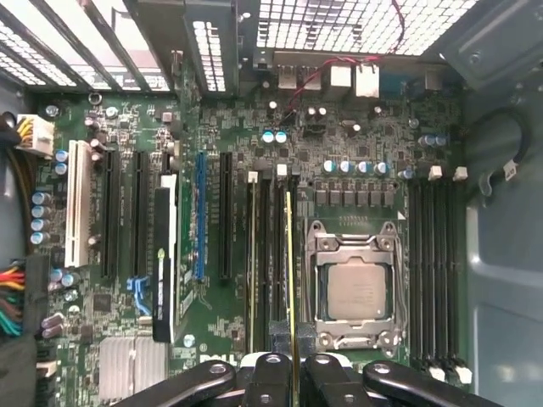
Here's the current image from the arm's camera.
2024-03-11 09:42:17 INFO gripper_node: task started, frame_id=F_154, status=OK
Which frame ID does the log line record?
The log line records frame ID F_154.
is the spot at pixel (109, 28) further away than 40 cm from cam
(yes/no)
No.
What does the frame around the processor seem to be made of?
Silvery metal
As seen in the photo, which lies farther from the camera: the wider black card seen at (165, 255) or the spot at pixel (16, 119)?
The spot at pixel (16, 119).
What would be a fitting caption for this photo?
A black gripper reaches over a green motherboard inside an open computer case.
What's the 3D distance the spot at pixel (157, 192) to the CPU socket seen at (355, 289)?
15.6 cm.
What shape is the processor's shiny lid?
It is roughly square.
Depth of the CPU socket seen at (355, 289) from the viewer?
24.6 cm.
